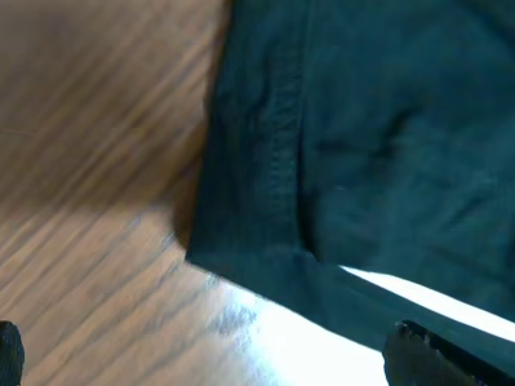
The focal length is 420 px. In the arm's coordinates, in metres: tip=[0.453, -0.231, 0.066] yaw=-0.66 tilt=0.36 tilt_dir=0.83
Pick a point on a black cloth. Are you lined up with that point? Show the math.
Black cloth: pixel (411, 162)
Spot straight below the gripper: (197, 260)
Offset right in the picture ≈ 0.086 m
Offset up in the picture ≈ 0.040 m
Picture right, in the arm's axes = (cos(yaw), sin(yaw)) = (cos(-0.66), sin(-0.66)) = (0.790, -0.613)
Picture up, in the arm's axes = (-sin(yaw), cos(yaw)) = (0.613, 0.790)
Move = offset right * picture right + offset up * picture up = 0.086 * (0.790, -0.613) + 0.040 * (0.613, 0.790) = (0.092, -0.021) m
New position = tip + move = (0.453, -0.231) + (0.092, -0.021) = (0.545, -0.252) m
Length of the move = sqrt(0.092^2 + (-0.021)^2) = 0.094 m
Lined up (within 0.02 m)? 0.094 >= 0.02, so no
